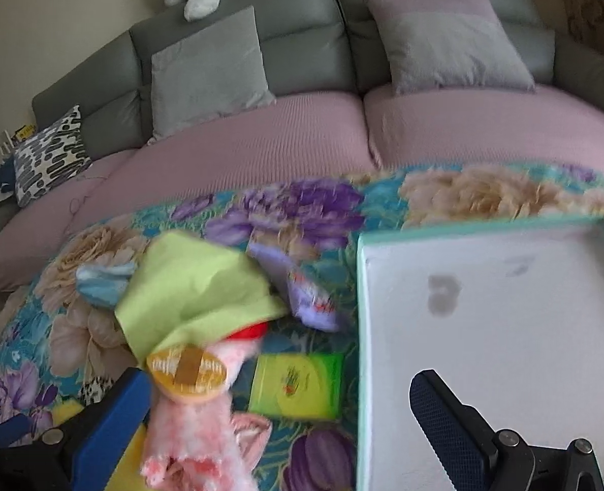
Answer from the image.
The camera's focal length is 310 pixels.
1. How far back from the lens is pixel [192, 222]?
16.7 inches, roughly.
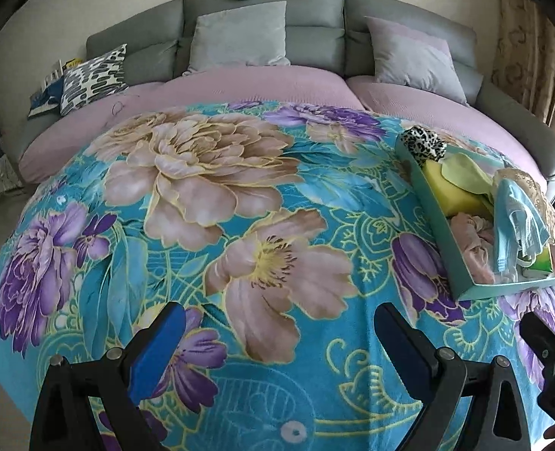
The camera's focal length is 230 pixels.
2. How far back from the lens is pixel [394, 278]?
6.6 inches, roughly.
